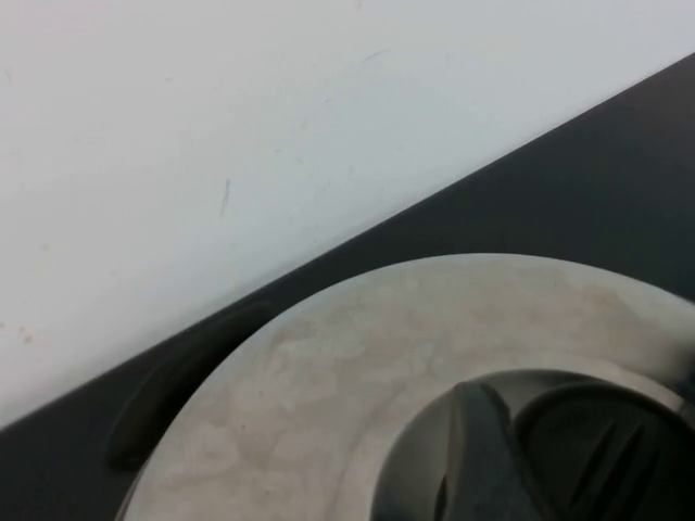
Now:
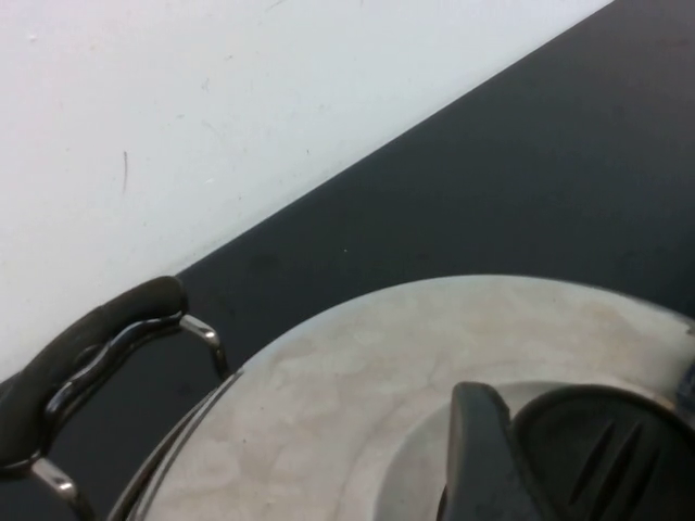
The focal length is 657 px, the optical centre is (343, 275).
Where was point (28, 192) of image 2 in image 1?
[144, 210]
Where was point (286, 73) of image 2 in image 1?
[371, 117]
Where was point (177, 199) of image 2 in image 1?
[264, 223]
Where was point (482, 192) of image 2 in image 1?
[541, 238]
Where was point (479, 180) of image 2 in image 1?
[539, 226]
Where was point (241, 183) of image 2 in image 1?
[320, 213]
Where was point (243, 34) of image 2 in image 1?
[340, 82]
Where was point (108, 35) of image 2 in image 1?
[227, 79]
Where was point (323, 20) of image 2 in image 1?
[409, 72]
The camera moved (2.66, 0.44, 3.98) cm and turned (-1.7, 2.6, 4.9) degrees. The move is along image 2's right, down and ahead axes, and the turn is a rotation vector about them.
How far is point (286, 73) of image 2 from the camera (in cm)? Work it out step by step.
Match in image 1: (371, 117)
Lens distortion: small
Without the rotation = (371, 117) rotated by (1.7, -2.6, -4.9) degrees = (327, 96)
Parallax in x = 327 - 286 = 41 px
Pixels from centre = 327 - 343 = -16 px
Depth = (focal length * move right - pixels from centre * move ahead) / parallax = (657 * 2.66 - (-16) * 3.98) / 41 = (1747.62 - (-63.68)) / 41 = 1811.3 / 41 = 44.2 cm
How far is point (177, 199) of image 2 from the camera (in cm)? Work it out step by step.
Match in image 1: (264, 223)
Lens distortion: small
Without the rotation = (264, 223) rotated by (1.7, -2.6, -4.9) degrees = (228, 211)
Parallax in x = 228 - 177 = 51 px
Pixels from centre = 228 - 343 = -115 px
Depth = (focal length * move right - pixels from centre * move ahead) / parallax = (657 * 2.66 - (-115) * 3.98) / 51 = (1747.62 - (-457.7)) / 51 = 2205.32 / 51 = 43.2 cm
